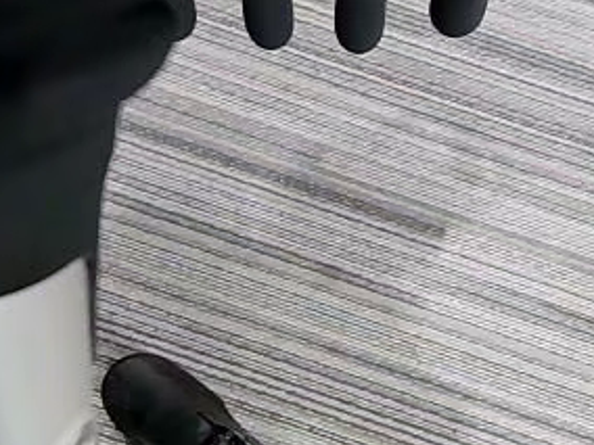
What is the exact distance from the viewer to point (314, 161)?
587 mm

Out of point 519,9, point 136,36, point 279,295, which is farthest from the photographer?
point 519,9

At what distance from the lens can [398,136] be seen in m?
0.598

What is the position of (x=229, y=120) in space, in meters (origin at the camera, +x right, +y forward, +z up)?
(-0.061, 0.591, 0.093)

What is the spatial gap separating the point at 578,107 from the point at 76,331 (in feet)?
1.986

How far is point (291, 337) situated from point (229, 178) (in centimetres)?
14.8

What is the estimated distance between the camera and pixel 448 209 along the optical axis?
585mm

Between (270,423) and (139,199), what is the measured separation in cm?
21.7

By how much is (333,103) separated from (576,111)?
9.15 inches

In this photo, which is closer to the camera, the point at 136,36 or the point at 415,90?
the point at 136,36

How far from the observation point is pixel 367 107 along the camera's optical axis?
0.602m

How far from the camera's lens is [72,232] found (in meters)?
0.071

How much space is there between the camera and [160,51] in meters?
0.062

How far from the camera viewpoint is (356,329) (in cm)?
55.6

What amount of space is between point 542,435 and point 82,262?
547mm

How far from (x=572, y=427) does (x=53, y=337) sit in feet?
1.777

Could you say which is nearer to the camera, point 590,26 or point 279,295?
point 279,295

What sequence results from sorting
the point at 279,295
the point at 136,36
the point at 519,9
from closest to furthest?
the point at 136,36 < the point at 279,295 < the point at 519,9

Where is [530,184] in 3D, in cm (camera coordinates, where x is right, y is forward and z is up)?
(21.4, 59.6, 3.5)

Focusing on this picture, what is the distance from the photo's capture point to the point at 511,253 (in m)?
0.581

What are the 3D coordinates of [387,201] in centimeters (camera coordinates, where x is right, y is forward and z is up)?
(8.1, 58.4, 1.9)

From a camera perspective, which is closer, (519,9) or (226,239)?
(226,239)

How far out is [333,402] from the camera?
54.2cm
